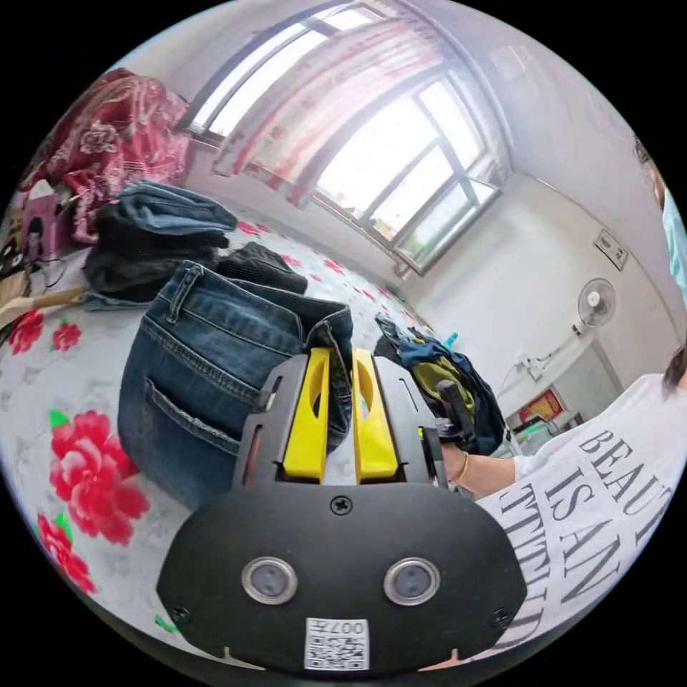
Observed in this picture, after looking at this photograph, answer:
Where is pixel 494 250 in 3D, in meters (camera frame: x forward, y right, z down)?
(1.913, 1.846, -1.220)

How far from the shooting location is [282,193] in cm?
131.3

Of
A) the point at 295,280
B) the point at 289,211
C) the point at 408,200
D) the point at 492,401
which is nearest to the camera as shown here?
the point at 295,280

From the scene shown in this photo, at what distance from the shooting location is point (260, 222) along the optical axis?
4.491 feet

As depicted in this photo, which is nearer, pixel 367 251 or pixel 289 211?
pixel 289 211

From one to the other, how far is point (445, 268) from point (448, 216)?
0.793 metres

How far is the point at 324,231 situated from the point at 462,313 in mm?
1875

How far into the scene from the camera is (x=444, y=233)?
233.6 centimetres

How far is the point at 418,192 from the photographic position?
1.984 m

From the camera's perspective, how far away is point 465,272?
220.8 centimetres

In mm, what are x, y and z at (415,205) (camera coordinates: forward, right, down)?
(2142, 912, -1872)

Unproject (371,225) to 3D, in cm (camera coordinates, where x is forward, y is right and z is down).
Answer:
(221.4, 32.5, -153.1)

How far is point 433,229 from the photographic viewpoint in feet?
7.774

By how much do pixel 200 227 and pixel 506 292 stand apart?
2713 mm

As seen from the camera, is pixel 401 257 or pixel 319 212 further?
pixel 401 257

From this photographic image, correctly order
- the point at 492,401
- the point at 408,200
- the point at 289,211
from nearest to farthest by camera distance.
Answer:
the point at 492,401, the point at 289,211, the point at 408,200

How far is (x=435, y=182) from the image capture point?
6.214 feet

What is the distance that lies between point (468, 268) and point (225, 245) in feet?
8.721

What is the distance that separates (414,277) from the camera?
8.846ft

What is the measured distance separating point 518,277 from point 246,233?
2.716m

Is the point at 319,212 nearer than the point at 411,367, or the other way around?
the point at 411,367

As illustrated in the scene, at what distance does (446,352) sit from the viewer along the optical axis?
106.3 cm

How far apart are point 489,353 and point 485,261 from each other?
1144 mm
